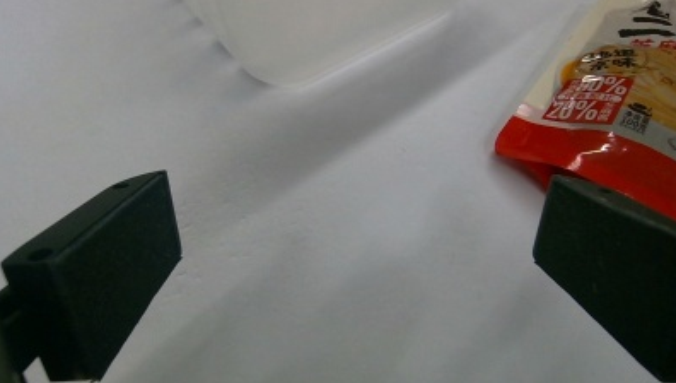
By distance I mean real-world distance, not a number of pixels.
Q: Length of the straight line joining the spot at pixel [123, 139] and the spot at pixel [610, 185]? A rough figure will do.
A: 19 cm
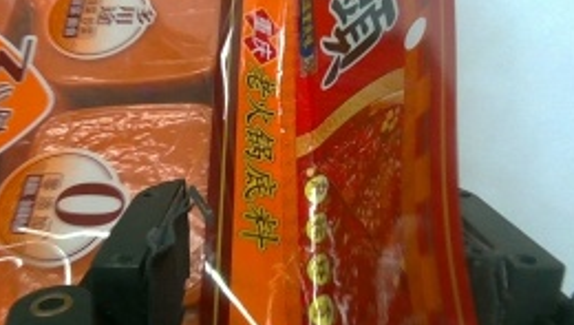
Q: Length of the straight line joining the spot at pixel [274, 233] and the spot at pixel [166, 197]? A rough figure will do.
A: 4 cm
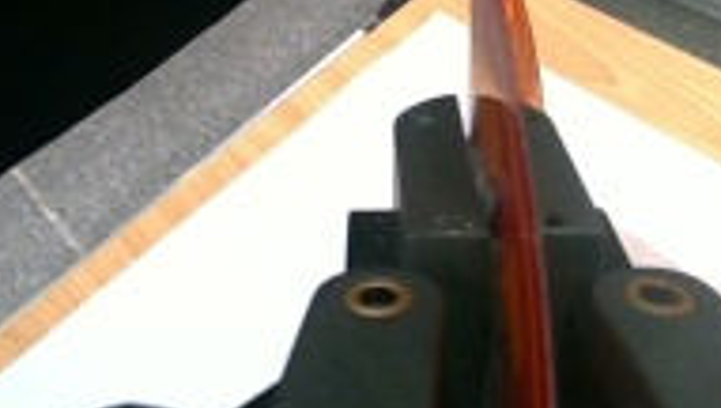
Q: Length of the straight line joining the spot at pixel [258, 183] and the spot at pixel [201, 137]? A rough figure will do.
A: 95 cm
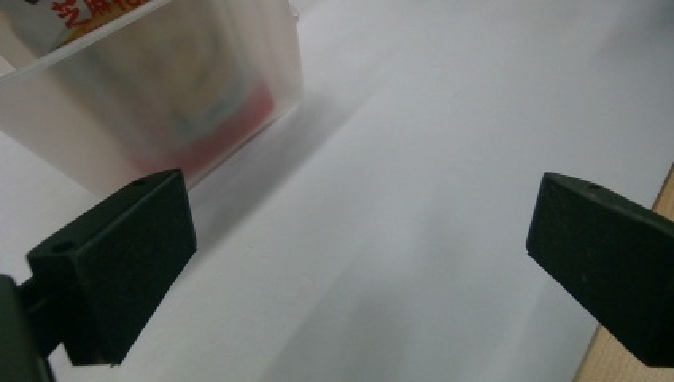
Q: Length of the straight line joining the spot at pixel [517, 206] and the spot at pixel [555, 315]? A rough figure will do.
A: 5 cm
